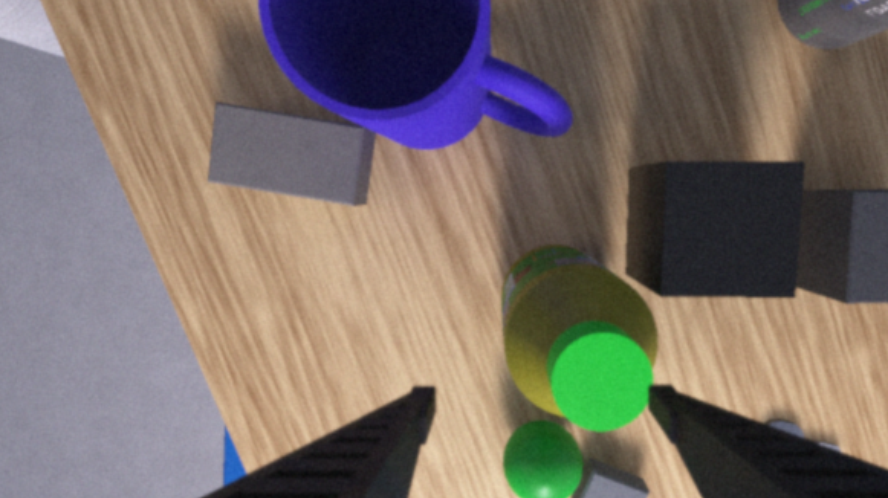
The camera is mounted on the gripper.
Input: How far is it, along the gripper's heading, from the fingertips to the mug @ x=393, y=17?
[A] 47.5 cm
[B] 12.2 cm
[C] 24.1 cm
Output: B
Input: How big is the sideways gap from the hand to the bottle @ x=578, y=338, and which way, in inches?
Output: Right 0.5 in.
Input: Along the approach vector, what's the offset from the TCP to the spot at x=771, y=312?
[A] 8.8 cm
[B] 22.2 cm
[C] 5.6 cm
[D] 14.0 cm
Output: D
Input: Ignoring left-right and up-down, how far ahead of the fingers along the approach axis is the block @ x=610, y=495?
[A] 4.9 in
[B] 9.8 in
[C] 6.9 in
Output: A
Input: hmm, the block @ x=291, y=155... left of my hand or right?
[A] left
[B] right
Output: A
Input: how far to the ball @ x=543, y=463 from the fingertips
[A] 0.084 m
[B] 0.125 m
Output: B
